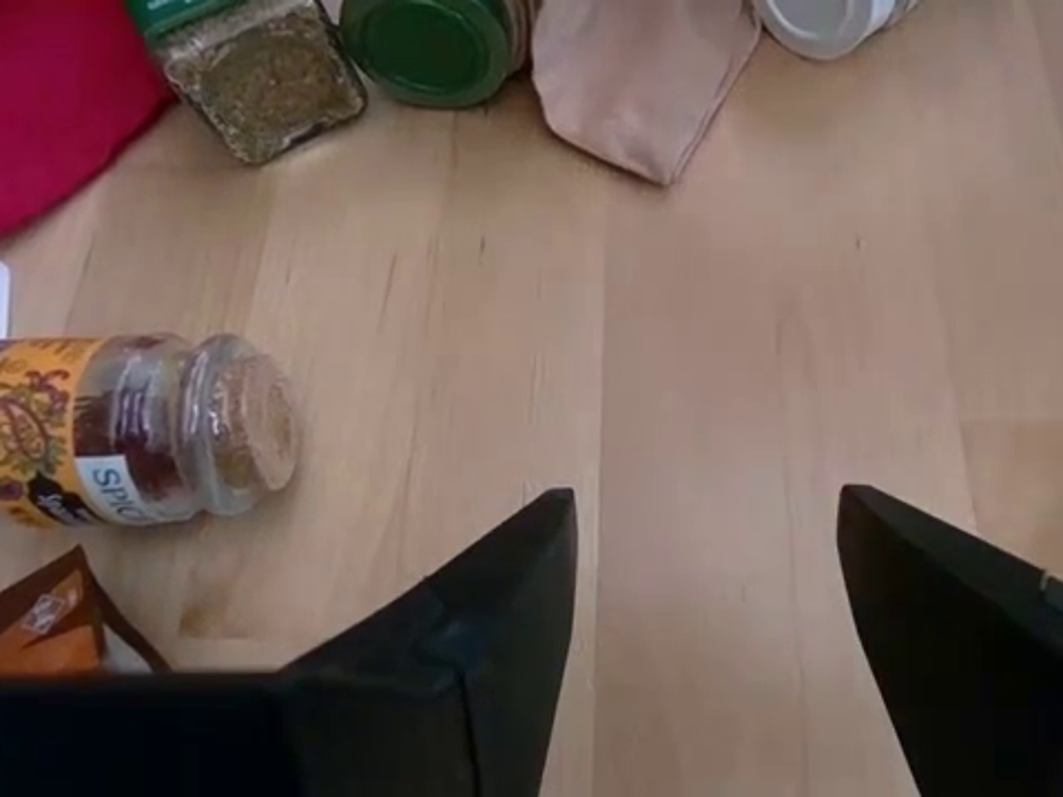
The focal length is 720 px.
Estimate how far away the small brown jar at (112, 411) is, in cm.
14.5
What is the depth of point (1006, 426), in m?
0.188
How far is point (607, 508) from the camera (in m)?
0.176
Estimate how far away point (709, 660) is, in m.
0.164
